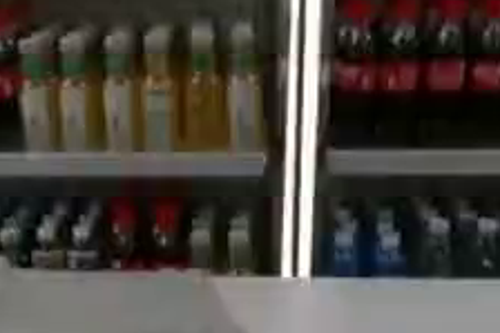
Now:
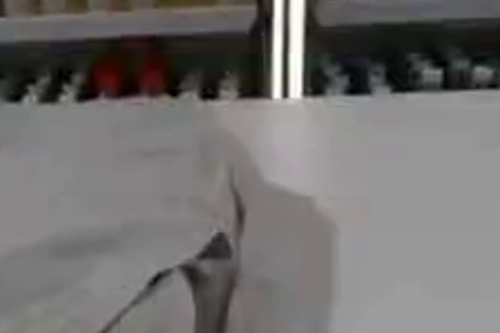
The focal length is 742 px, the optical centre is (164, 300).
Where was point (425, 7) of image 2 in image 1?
[431, 163]
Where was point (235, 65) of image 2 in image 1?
[247, 206]
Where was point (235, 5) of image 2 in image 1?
[248, 152]
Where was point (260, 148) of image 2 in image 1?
out of view
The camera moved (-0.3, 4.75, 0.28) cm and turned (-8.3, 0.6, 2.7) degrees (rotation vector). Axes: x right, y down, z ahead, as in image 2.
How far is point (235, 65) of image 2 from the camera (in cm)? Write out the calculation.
Same point in image 1: (247, 206)
Lens distortion: small
With the camera's turn undone = (247, 206) rotated by (8.3, -0.6, -2.7) degrees = (234, 90)
Parallax in y = 90 - 65 = 25 px
Pixels from centre = 90 - 300 = -210 px
Depth = (focal length · move down - pixels from centre · move ahead) / parallax = (742 · 4.75 - (-210) · 0.28) / 25 = (3524.5 - (-58.8)) / 25 = 3583.3 / 25 = 143.3 cm
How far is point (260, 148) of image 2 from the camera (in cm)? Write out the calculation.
Same point in image 1: out of view, so can't triangulate
Depth by eye ≈ 46.9 cm
